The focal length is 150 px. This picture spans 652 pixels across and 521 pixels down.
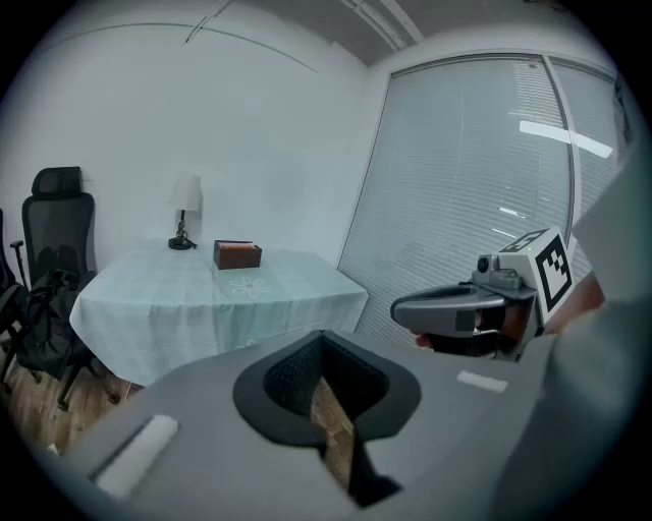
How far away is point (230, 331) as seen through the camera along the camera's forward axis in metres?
0.454

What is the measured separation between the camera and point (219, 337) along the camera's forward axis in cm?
43.5

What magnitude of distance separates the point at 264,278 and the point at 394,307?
1.993 ft

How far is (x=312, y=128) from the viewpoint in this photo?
88.1 centimetres

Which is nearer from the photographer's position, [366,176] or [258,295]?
[258,295]

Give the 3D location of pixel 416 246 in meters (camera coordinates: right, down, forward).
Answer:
(0.440, -0.063, 0.674)

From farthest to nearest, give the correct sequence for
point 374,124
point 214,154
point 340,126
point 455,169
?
point 340,126
point 374,124
point 214,154
point 455,169

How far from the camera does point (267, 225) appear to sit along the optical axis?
99.3cm

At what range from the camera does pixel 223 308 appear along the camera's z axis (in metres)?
0.419

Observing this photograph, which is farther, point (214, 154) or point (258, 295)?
point (214, 154)

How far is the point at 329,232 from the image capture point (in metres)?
1.176

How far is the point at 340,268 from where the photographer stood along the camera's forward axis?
1.072 meters

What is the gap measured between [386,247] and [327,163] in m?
0.783

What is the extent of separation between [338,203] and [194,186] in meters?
0.910

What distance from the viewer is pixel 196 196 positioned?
1.932 ft

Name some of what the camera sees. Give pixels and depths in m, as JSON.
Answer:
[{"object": "tissue box", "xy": [236, 255], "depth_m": 0.628}]

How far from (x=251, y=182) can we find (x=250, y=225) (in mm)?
269

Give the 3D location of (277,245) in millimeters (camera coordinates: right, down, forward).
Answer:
(-342, -103, 1090)
